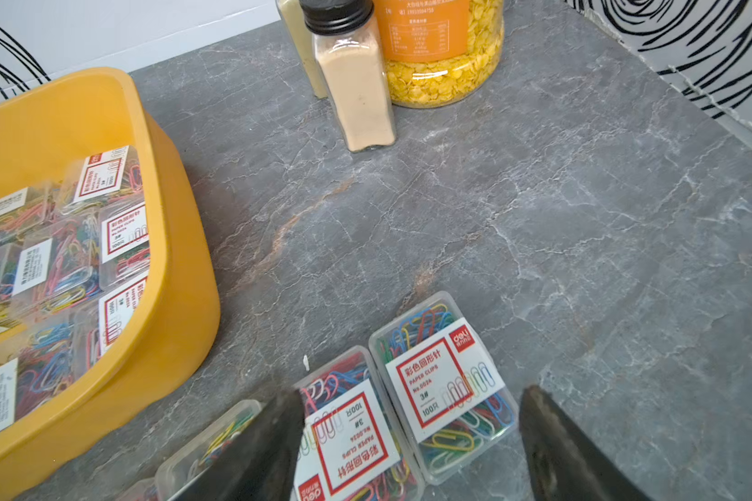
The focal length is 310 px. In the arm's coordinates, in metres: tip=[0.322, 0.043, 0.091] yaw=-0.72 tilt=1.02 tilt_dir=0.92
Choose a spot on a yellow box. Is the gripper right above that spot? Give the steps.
Yellow box: pixel (78, 117)
Going straight down, the gripper lands at: (426, 411)
Offset right in the image: about -0.273 m
Offset up in the image: about 0.187 m
Image right, in the arm's axes = (cos(yaw), sin(yaw)) = (cos(-0.72), sin(-0.72)) = (0.752, -0.659)
Image up, in the arm's axes = (-sin(yaw), cos(yaw)) = (0.659, 0.752)
Move = offset right * image right + offset up * image up = -0.273 * (0.752, -0.659) + 0.187 * (0.659, 0.752) = (-0.082, 0.321) m
Goal = tip + move = (0.322, 0.043) + (-0.082, 0.321) = (0.240, 0.364) m
Length of the move = sqrt((-0.082)^2 + 0.321^2) = 0.331 m
Lined up (within 0.02 m)? 0.331 >= 0.02, so no
